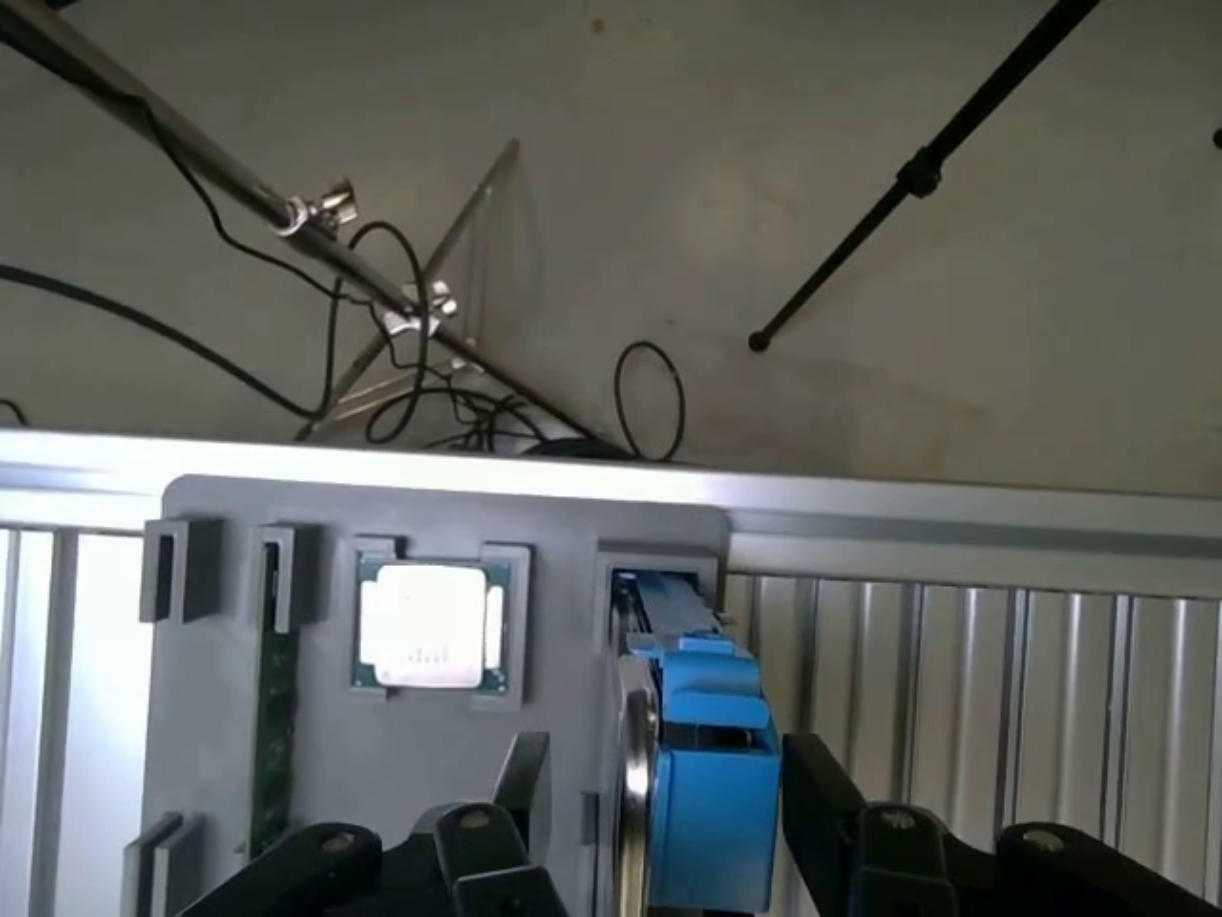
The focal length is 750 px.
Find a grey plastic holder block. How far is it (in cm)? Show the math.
Pixel: (180, 581)
Edge pixels: (181, 520), (181, 621)
Size in pixels = 621 − 520 = 101 px
Real size ≈ 3.4 cm
Depth = focal length × real size / size in pixels = 750 × 3.4 / 101 = 25.2 cm
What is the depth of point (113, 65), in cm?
28.5
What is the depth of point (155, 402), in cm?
109.8
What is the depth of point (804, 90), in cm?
112.5
